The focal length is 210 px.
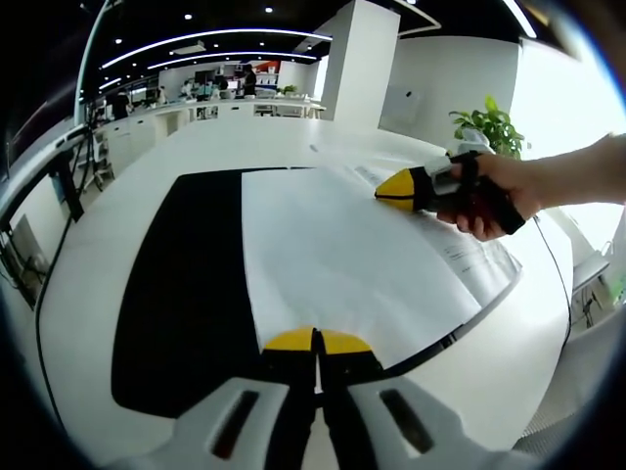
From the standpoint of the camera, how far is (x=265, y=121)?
70.8cm

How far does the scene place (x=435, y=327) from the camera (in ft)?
0.41

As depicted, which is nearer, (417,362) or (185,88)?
(417,362)

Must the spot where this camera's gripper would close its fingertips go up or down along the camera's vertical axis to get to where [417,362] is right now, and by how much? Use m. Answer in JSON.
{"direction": "down", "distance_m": 0.029}

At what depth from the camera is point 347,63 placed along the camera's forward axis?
1957 mm

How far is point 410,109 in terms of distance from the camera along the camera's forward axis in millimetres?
2585

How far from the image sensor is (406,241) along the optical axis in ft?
0.65

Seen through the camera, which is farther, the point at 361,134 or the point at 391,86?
the point at 391,86

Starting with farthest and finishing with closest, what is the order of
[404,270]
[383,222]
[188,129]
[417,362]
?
[188,129], [383,222], [404,270], [417,362]

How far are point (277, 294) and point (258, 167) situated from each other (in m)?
0.24

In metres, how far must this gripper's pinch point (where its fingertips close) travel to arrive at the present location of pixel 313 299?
0.03

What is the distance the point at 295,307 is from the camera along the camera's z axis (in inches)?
5.22

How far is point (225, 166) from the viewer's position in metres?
0.31

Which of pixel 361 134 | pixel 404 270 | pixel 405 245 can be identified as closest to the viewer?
pixel 404 270

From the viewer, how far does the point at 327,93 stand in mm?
2495

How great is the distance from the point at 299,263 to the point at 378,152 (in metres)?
0.48

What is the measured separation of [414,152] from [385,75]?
2544mm

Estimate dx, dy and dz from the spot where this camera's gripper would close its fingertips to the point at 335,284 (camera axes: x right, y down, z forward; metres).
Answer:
(0.012, -0.022, 0.036)

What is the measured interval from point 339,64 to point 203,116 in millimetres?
3570

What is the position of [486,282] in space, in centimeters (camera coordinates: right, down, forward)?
(18.4, 5.1, 16.1)

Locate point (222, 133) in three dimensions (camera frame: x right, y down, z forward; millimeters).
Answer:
(-276, -300, 513)

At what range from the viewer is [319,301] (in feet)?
0.46

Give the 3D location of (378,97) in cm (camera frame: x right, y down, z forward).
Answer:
(90.2, -198.8, 240.1)

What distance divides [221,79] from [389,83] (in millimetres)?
3672

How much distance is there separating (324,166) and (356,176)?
0.242 feet

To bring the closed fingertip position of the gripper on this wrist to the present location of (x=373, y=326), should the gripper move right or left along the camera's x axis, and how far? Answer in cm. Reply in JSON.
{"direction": "right", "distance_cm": 3.5}

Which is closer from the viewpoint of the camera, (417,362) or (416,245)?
(417,362)
